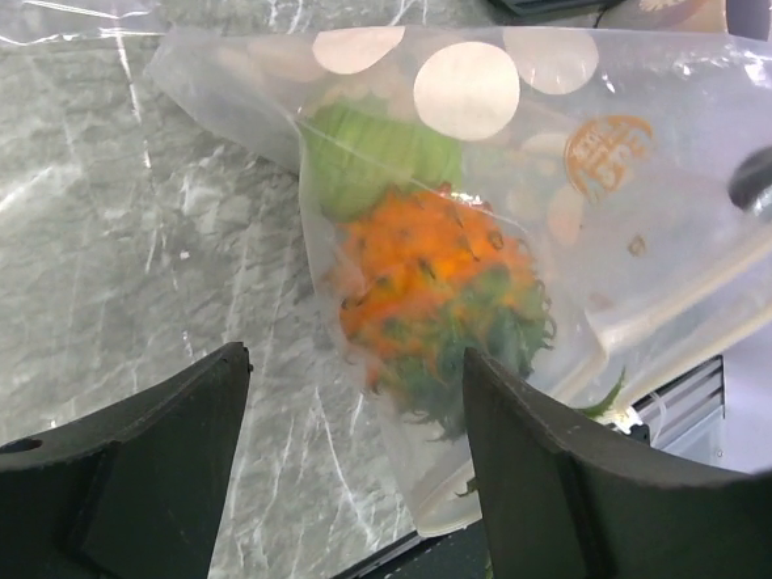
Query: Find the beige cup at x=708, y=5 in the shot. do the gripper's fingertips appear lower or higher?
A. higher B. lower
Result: B. lower
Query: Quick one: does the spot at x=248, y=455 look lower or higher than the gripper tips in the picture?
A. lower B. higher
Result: A. lower
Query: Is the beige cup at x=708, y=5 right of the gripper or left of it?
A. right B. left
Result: A. right
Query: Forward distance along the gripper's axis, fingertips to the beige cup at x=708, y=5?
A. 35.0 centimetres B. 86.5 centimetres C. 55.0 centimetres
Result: A. 35.0 centimetres
